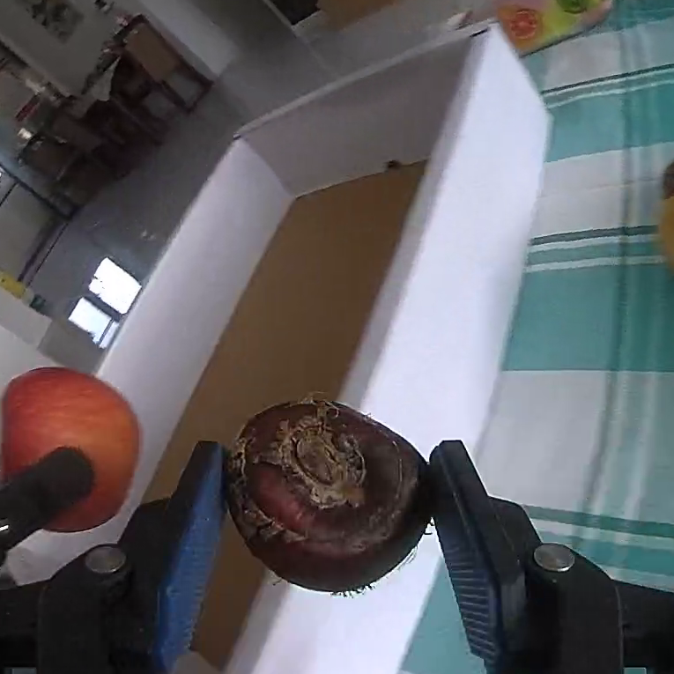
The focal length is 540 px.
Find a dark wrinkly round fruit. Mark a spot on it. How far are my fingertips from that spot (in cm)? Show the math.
Where the fingertips would meet: pixel (331, 466), depth ≈ 12.9 cm
Dark wrinkly round fruit: pixel (325, 491), depth ≈ 10.6 cm
Ahead = object depth - fingertip depth = 10.6 - 12.9 = -2.3 cm
Right of the fingertips ≈ -0.1 cm
Down from the fingertips ≈ -0.1 cm
Distance = √(ahead² + right² + down²) = √((-2.3)² + (-0.1)² + (-0.1)²) = 2.3 cm
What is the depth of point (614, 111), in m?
0.355
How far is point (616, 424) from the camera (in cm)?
23.9
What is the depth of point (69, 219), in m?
4.704
